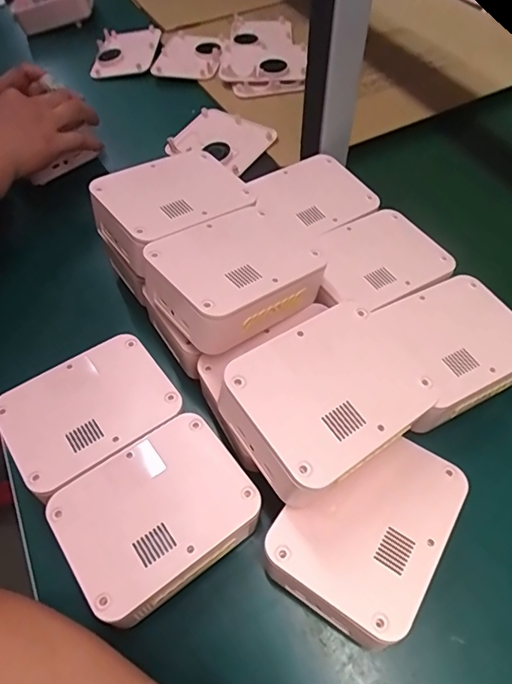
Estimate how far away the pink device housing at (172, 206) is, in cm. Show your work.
Opposite edges: (101, 237), (219, 161)
Physical size ≈ 12.9 cm
Size in pixels = √((219 − 101)² + (237 − 161)²) = 140 px
Focal length ≈ 480 px
Distance from the camera = focal length × physical size / size in pixels = 480 × 12.9 / 140 = 44.2 cm
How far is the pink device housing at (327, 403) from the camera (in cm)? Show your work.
Opposite edges: (245, 447), (399, 343)
Physical size ≈ 12.8 cm
Size in pixels = √((399 − 245)² + (447 − 343)²) = 186 px
Distance from the camera = focal length × physical size / size in pixels = 480 × 12.8 / 186 = 33.0 cm
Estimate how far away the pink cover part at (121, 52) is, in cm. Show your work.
Opposite edges: (91, 76), (160, 30)
Physical size ≈ 13.2 cm
Size in pixels = √((160 − 91)² + (76 − 30)²) = 83 px
Distance from the camera = focal length × physical size / size in pixels = 480 × 13.2 / 83 = 76.3 cm
